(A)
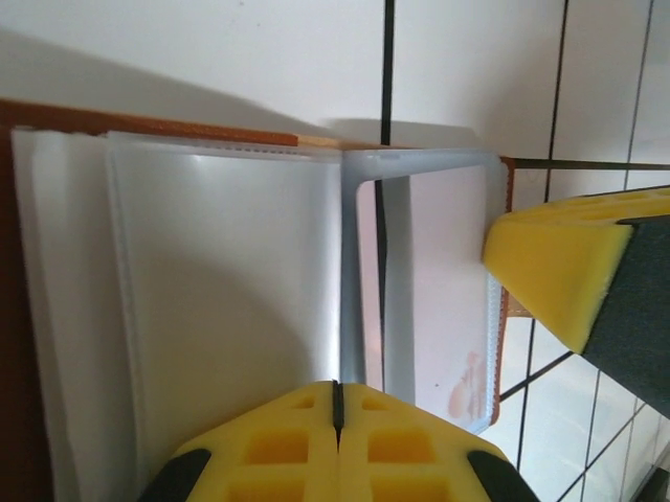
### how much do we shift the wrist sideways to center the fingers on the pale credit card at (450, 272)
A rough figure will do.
Right 3 centimeters

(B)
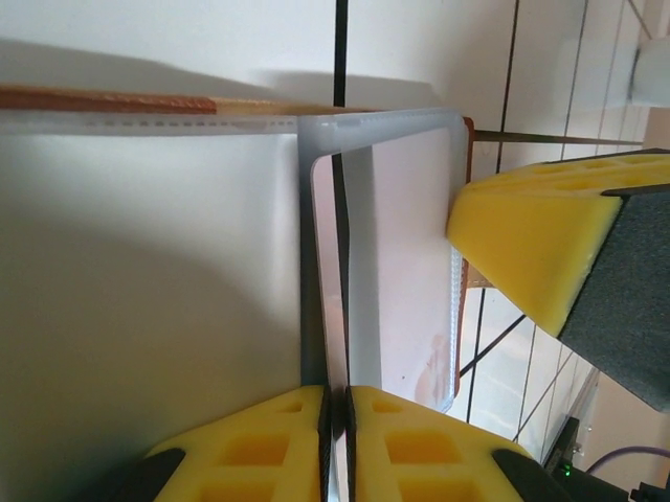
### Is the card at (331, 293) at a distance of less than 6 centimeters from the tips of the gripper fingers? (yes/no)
Yes

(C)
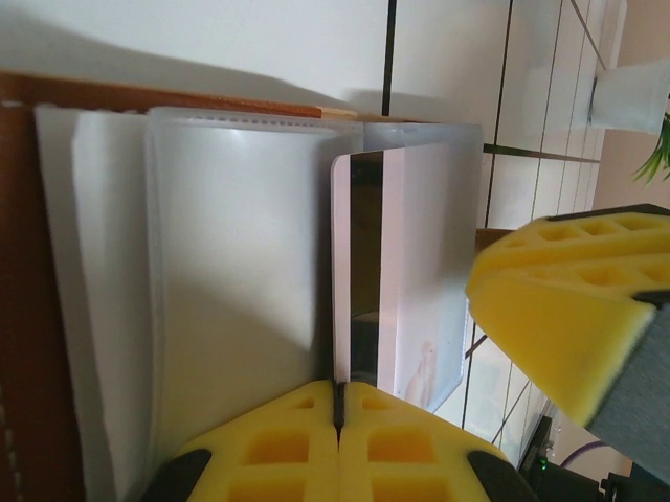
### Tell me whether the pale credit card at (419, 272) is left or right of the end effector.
Right

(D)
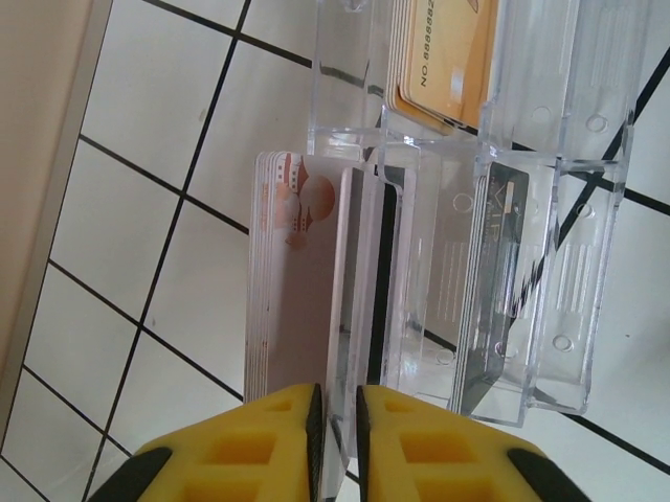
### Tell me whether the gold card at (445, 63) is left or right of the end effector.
Right

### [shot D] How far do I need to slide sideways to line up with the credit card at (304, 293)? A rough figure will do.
Left 1 centimeter

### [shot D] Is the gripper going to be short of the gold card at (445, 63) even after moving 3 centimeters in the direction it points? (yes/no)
Yes

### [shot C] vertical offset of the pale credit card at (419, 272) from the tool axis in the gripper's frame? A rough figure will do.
Up 2 centimeters

